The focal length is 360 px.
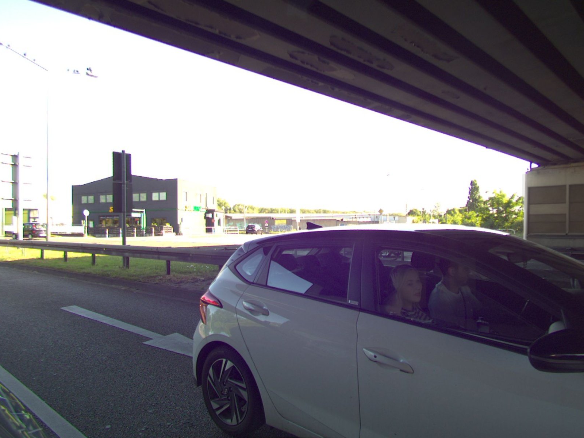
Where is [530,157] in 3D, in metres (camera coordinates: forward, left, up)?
(19.86, -13.07, 3.25)

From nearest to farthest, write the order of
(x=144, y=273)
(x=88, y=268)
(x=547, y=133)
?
(x=144, y=273) → (x=88, y=268) → (x=547, y=133)

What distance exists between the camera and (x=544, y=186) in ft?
69.0

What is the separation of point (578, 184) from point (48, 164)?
93.6 ft

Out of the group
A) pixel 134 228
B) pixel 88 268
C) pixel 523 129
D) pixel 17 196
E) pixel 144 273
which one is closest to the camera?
pixel 144 273

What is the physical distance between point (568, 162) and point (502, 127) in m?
9.08

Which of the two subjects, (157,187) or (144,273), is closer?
(144,273)

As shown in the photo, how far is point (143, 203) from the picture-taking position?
4955 centimetres

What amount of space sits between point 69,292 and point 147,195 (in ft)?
144

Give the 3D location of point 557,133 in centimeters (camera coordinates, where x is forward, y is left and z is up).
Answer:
(1698, -1243, 389)

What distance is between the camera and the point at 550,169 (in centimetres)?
2082

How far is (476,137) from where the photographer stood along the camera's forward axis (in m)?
15.2

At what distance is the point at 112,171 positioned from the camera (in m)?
11.1

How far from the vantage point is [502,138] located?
15.4 metres

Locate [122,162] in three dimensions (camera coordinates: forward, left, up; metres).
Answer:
(11.16, 5.19, 1.68)

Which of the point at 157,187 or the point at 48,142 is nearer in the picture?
the point at 48,142

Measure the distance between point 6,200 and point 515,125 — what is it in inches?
1015

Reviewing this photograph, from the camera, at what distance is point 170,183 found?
48126mm

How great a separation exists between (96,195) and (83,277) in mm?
47646

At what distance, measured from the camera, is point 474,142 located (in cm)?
1630

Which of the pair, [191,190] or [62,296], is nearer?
[62,296]

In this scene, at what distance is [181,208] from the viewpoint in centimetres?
4877

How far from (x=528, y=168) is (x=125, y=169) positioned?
2201 cm
